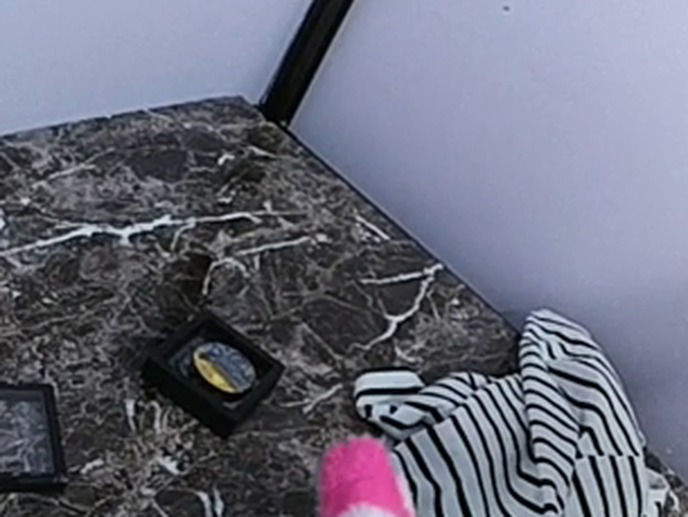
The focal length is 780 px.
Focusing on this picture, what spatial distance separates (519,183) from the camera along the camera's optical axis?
0.752 metres

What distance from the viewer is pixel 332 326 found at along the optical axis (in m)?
0.597

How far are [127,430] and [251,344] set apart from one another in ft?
0.366

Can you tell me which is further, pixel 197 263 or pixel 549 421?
pixel 197 263

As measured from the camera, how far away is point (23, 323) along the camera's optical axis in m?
0.460

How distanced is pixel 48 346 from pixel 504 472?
31.0 cm

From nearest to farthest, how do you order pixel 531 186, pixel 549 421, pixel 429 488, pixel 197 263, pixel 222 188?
pixel 429 488 < pixel 549 421 < pixel 197 263 < pixel 222 188 < pixel 531 186

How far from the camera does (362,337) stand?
0.604 metres

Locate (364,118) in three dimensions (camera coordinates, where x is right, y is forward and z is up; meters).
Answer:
(0.022, 0.845, 0.154)

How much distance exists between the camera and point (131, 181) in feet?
2.061

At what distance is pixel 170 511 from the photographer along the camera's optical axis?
0.406 metres

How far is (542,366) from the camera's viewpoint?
23.91 inches

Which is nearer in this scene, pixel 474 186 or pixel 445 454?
pixel 445 454

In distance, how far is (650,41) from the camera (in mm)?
649

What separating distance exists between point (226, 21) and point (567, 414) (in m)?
0.487

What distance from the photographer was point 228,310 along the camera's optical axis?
55.7cm

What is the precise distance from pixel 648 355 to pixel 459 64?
0.345 meters

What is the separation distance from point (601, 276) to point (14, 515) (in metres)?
0.566

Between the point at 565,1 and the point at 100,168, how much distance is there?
446mm

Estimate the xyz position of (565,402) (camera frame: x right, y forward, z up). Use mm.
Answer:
(169, 568, -108)

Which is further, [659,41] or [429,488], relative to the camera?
[659,41]

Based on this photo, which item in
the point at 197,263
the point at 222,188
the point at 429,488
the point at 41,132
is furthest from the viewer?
the point at 222,188

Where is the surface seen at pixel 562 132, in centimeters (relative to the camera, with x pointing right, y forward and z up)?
(20.7, 71.7, 12.4)
